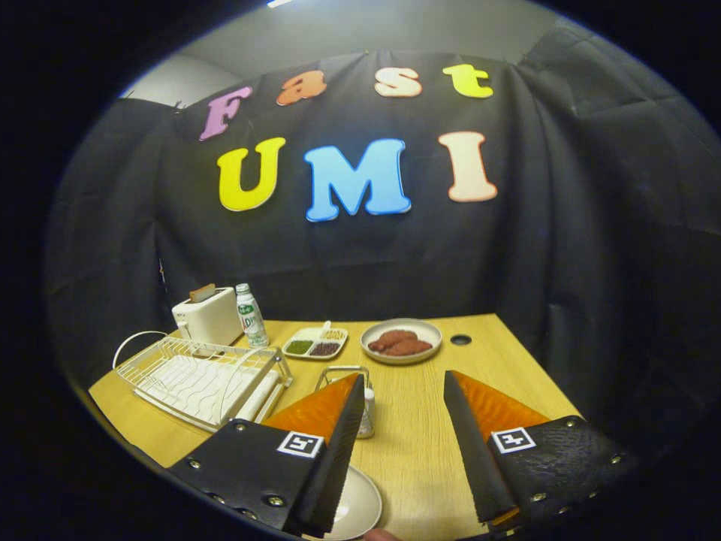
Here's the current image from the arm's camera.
divided tray position in the image: (315,343)
distance point (452,152) to point (409,219) (inches): 11.8
farther target (the white toaster, point (408,155)): point (408,155)
closer to viewer point (348,321) vs the bottle at (249,316): bottle at (249,316)
camera-to-wooden table at (414,450) distance (inches): 9.5
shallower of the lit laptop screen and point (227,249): Not visible.
